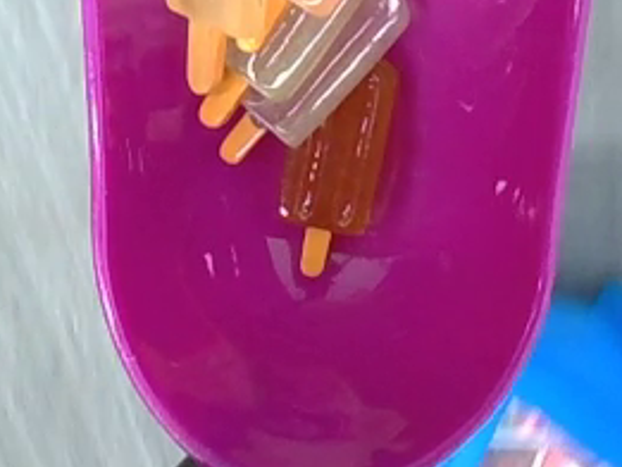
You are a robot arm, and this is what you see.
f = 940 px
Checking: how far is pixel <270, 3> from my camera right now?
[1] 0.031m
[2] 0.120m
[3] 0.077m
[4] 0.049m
[2]

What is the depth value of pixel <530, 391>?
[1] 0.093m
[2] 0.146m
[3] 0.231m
[3]

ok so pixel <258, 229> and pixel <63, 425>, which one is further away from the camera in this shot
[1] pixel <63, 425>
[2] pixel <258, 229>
[1]

